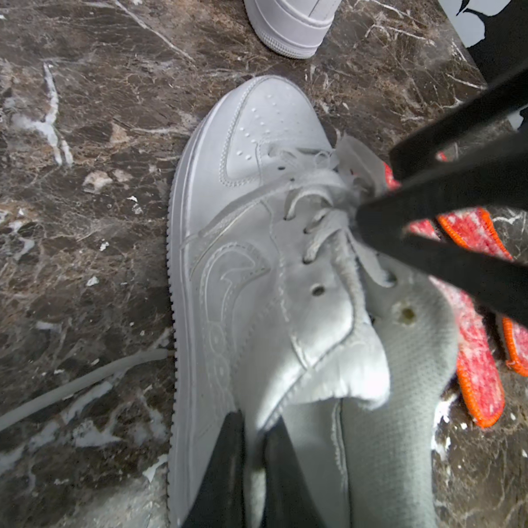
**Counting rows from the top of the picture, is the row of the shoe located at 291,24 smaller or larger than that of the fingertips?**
smaller

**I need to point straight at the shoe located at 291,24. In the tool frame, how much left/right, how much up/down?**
right 3.9 centimetres, up 14.0 centimetres

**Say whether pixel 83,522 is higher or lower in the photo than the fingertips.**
lower

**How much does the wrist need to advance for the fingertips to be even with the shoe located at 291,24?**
25.7 centimetres

